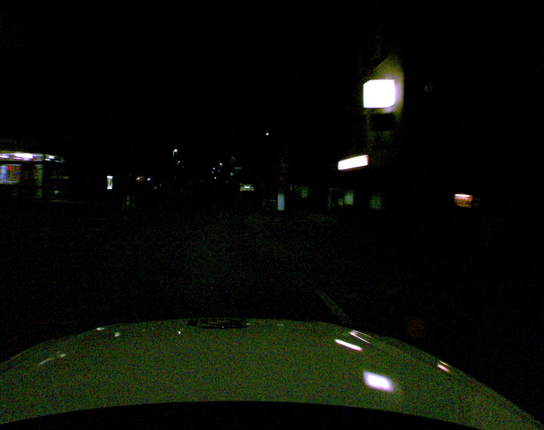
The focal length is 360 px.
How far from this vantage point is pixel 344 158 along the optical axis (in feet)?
57.1

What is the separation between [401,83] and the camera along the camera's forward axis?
38.1 feet

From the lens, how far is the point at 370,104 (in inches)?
556

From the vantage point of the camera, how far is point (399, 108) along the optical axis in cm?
1168

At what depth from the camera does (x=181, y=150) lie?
1660 inches

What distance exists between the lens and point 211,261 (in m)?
7.11

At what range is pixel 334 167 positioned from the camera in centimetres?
1923
